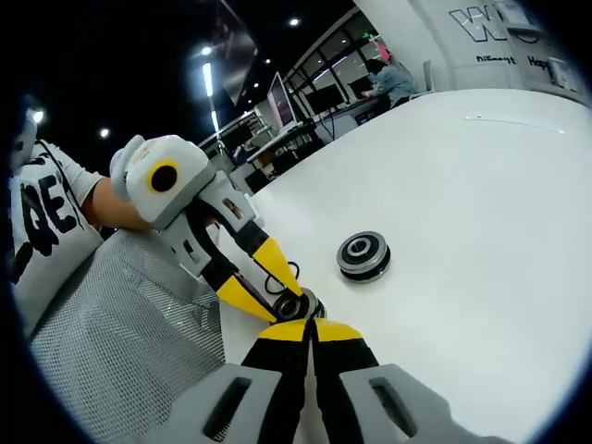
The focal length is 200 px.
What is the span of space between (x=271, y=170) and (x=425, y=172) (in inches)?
143.94

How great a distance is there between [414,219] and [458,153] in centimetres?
15.7

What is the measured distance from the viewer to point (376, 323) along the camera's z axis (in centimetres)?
10.9

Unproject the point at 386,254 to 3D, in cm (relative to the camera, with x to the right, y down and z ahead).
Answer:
(6.1, 2.1, 13.8)

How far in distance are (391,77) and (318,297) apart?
7.075 feet

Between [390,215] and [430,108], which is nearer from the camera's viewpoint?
[390,215]

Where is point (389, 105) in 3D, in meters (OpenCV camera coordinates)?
(0.912, -1.305, 1.669)

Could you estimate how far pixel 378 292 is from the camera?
0.127 meters

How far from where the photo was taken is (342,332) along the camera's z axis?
0.088 m

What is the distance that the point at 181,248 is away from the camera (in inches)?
5.61

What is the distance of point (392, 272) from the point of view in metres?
0.133

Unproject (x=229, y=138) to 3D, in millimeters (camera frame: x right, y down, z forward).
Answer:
(-1332, -1566, 3019)

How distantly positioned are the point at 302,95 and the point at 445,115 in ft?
15.404

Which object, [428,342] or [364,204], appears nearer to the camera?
[428,342]

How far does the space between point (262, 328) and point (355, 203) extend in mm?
182

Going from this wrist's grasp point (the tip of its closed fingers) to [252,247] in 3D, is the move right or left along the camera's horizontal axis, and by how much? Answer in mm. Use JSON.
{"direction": "left", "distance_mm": 43}

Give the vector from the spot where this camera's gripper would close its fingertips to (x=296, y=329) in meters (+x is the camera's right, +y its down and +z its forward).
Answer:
(-0.009, -0.008, -0.034)

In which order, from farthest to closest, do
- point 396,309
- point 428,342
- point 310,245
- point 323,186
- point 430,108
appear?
point 430,108 → point 323,186 → point 310,245 → point 396,309 → point 428,342

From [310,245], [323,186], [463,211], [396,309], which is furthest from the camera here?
[323,186]

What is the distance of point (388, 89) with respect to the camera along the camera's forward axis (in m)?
1.507

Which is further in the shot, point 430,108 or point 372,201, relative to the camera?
point 430,108

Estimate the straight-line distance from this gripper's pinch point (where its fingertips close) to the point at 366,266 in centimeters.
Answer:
5.2

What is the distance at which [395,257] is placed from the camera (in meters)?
0.143

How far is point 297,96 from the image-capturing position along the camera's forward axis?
13.322 ft

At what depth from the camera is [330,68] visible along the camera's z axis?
3030 millimetres

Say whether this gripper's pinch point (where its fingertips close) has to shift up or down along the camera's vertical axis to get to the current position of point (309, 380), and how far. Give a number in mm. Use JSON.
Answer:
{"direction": "down", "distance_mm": 36}

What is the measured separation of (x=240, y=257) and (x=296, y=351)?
239mm
